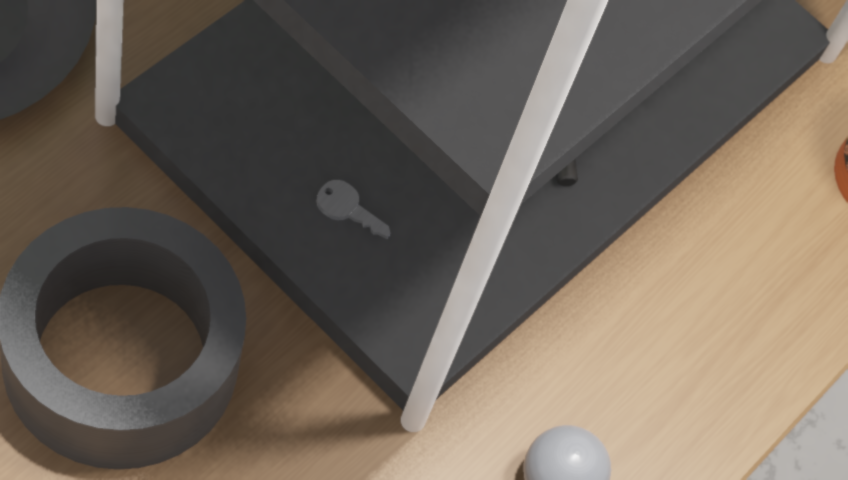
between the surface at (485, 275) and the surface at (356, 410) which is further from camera the surface at (356, 410)
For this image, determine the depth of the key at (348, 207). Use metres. 0.899 m
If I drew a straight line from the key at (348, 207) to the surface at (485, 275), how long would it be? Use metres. 0.180 m
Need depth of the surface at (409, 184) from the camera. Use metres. 0.914 m
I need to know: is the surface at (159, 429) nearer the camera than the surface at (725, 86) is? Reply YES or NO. YES
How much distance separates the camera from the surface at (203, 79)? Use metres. 0.923 m
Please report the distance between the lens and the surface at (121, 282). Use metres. 0.881 m
